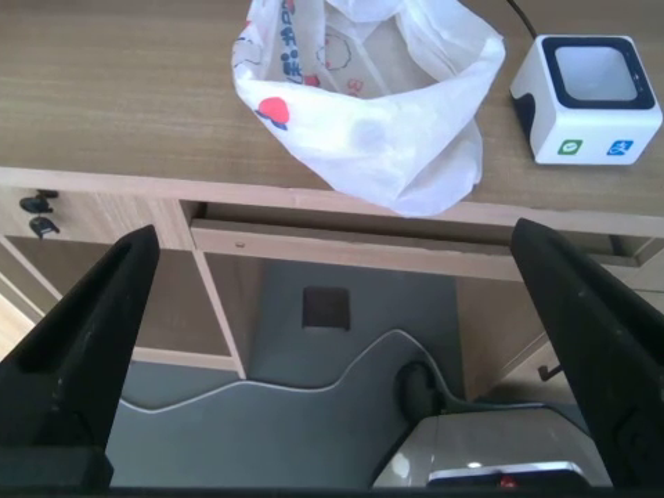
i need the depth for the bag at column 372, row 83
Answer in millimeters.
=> 522
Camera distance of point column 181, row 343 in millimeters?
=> 942
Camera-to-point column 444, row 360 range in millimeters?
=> 1102
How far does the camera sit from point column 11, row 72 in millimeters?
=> 501
